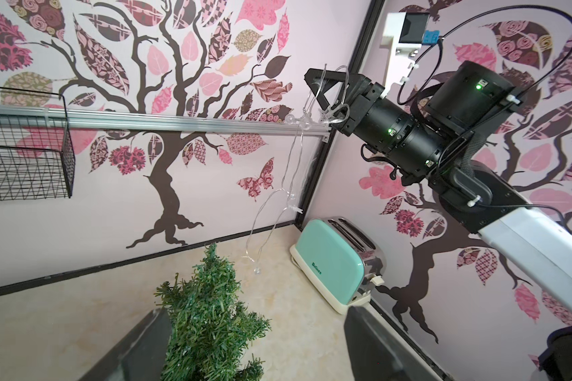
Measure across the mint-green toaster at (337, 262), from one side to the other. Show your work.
Physical span ≈ 23.4 cm
Edges: (313, 283), (367, 236)
Span in pixels = √((367 − 313)² + (283 − 236)²) = 72 px
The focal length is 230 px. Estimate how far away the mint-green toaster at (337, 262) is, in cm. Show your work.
Distance = focal length × physical span / span in pixels = 230 × 23.4 / 72 = 74.8 cm
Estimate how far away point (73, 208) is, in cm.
58.0
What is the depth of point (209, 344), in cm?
27.2
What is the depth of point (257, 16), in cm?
58.7
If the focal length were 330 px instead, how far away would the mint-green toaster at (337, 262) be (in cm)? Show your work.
Distance = focal length × physical span / span in pixels = 330 × 23.4 / 72 = 107.2 cm
